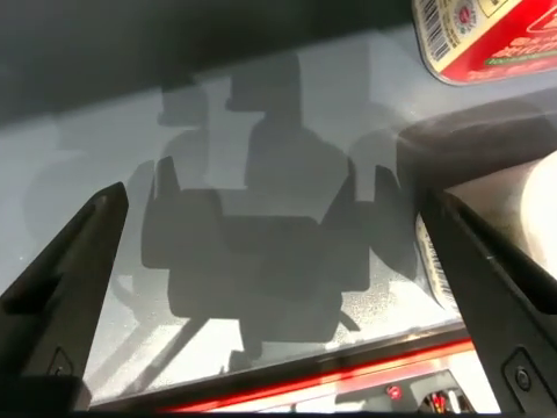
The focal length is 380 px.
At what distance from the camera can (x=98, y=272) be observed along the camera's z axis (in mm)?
105

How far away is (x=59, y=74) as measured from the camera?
178 mm

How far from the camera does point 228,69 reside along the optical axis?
7.15 inches

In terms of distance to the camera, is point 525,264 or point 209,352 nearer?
point 525,264

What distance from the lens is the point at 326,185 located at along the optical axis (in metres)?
0.177

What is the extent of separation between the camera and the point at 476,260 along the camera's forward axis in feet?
0.332

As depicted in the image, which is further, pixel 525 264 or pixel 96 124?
pixel 96 124

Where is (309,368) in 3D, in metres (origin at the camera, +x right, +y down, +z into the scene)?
(0.013, 0.070, 0.167)

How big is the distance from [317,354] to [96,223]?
0.110 m

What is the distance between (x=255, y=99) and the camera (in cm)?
18.1

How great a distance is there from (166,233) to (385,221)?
0.100 metres

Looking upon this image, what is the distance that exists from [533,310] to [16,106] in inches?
8.48

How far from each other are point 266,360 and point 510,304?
0.106 m

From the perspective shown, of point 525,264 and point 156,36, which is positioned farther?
point 156,36

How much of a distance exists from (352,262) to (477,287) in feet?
0.241

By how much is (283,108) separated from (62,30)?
0.383 feet

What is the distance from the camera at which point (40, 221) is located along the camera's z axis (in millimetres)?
171

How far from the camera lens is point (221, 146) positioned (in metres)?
0.177

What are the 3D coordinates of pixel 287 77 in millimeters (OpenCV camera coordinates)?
(4, -62, 182)

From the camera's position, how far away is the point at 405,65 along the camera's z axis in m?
0.183

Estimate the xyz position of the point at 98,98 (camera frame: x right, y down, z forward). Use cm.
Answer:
(-8.7, -5.4, 17.8)
